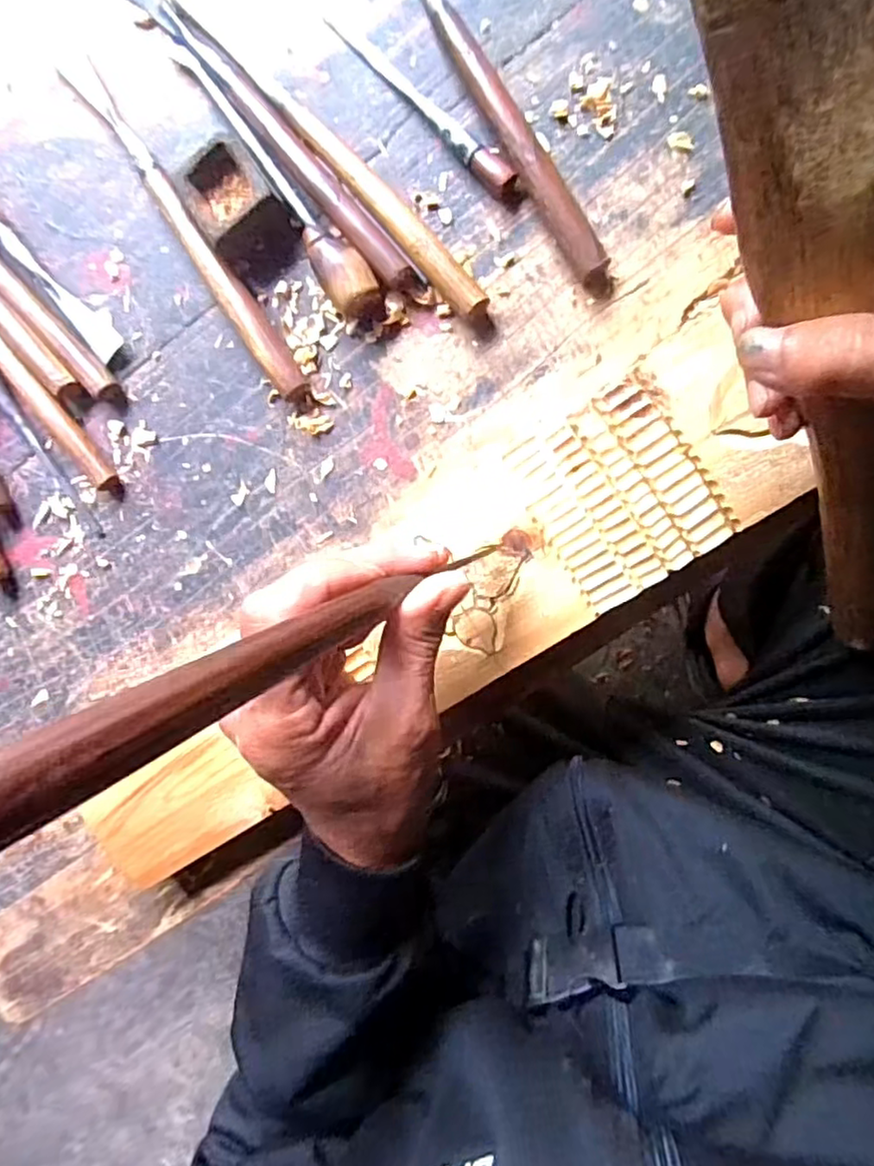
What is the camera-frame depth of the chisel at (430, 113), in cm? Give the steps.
Edge pixels: (329, 18), (512, 205)
Real size across the view ≈ 14.4 cm
Size in the image = √((512 − 329)² + (205 − 18)²) = 262 px
Focal length ≈ 650 px
Depth = focal length × real size / size in the image = 650 × 14.4 / 262 = 35.7 cm
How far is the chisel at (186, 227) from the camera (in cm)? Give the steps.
Edge pixels: (67, 61), (306, 405)
Real size across the view ≈ 24.2 cm
Size in the image = √((306 − 67)² + (405 − 61)²) = 419 px
Depth = focal length × real size / size in the image = 650 × 24.2 / 419 = 37.5 cm
